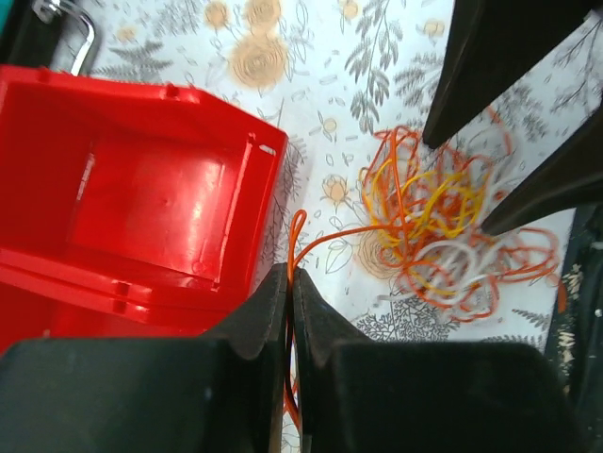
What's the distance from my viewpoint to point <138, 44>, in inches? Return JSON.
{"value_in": 12.0}
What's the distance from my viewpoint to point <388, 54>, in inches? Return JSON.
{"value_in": 10.4}
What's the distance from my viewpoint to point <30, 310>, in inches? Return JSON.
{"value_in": 10.7}
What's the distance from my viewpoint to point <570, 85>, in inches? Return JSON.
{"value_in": 9.5}
